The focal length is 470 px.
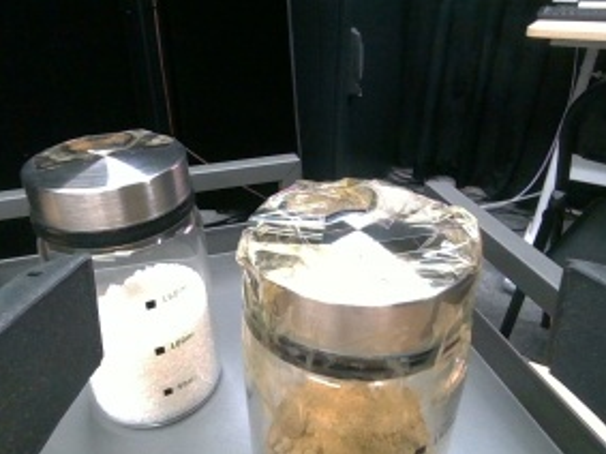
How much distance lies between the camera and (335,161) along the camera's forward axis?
1.699m

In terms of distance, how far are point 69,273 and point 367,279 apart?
0.060 metres

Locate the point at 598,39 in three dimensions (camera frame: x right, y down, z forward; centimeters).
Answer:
(73.9, -47.0, 120.9)

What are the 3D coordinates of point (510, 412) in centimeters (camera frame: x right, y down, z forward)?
(8.9, 8.0, 20.2)

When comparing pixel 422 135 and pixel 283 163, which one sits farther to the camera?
pixel 422 135

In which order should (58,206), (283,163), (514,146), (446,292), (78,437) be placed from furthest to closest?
(514,146), (283,163), (78,437), (58,206), (446,292)

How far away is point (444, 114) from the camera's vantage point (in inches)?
83.19

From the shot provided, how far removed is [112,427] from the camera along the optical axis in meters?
0.198

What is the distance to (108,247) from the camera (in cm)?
15.3

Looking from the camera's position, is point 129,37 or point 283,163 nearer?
point 283,163

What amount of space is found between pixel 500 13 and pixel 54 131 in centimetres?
163.3

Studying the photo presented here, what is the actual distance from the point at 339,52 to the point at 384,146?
648 millimetres

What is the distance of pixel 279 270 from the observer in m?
0.107

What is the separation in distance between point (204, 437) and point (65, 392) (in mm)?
129

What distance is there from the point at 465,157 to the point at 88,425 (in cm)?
211.3

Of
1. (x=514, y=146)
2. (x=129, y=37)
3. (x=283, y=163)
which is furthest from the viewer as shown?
(x=514, y=146)

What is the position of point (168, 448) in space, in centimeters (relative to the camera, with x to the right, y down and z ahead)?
(-5.6, 9.2, 18.9)

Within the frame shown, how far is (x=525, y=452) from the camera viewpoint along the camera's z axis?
18.6 cm

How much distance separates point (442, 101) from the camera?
6.837 ft

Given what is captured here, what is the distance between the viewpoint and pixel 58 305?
76 millimetres

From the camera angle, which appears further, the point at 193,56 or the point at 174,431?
the point at 193,56

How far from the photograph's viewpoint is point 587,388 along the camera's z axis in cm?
8.5

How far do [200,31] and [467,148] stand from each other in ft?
4.278
